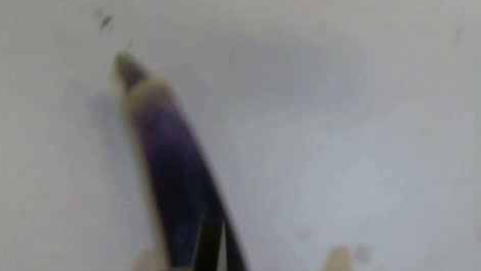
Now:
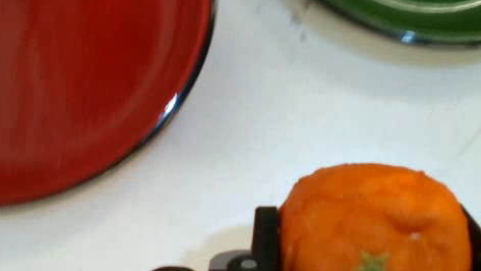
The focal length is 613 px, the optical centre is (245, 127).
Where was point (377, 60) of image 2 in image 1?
out of view
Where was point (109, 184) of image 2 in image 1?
out of view
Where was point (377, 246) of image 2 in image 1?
out of view
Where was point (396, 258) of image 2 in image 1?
out of view
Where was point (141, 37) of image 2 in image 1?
out of view
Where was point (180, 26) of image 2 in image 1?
out of view
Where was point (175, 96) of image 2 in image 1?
out of view
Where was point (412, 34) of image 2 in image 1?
out of view
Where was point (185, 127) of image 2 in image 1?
out of view
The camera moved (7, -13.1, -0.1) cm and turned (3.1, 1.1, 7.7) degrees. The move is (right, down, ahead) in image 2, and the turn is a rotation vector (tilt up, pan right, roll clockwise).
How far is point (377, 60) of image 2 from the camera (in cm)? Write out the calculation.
Match in image 1: out of view, so can't triangulate
Depth by eye ≈ 36.8 cm
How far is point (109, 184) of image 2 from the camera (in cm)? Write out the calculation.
Match in image 1: out of view, so can't triangulate
Depth by eye ≈ 34.8 cm
